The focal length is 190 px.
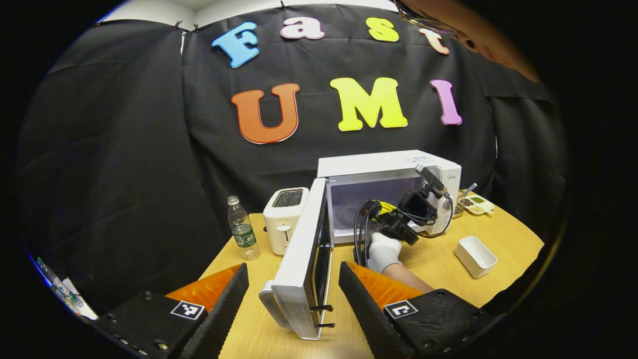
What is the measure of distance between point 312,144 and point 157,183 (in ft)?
2.274

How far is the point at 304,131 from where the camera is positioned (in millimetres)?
785

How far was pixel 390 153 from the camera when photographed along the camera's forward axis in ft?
2.146

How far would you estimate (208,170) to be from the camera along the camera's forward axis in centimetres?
77.0

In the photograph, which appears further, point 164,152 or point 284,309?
point 164,152

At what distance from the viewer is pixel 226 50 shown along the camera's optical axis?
2.104ft

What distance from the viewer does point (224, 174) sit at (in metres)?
0.794

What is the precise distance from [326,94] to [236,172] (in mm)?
571

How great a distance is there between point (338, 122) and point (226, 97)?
0.531m

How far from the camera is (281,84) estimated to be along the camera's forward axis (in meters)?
0.727

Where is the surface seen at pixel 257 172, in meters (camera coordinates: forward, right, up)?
(0.795, -0.272, 0.038)

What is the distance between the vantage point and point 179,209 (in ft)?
2.083

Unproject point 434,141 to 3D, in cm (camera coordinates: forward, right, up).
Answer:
(80.8, 59.1, 22.2)

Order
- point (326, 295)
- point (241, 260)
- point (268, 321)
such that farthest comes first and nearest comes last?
point (241, 260) > point (326, 295) > point (268, 321)

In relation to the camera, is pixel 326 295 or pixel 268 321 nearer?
pixel 268 321

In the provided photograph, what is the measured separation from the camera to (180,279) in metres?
0.562

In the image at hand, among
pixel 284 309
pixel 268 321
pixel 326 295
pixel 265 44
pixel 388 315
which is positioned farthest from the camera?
pixel 265 44

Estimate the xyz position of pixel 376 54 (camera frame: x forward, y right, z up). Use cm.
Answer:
(70.7, 31.0, 70.7)

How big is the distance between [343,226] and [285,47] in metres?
0.921

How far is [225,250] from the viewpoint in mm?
501

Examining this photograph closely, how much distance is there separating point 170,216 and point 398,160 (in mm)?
890

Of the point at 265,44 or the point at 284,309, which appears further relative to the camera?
the point at 265,44

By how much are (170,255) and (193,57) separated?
1116mm
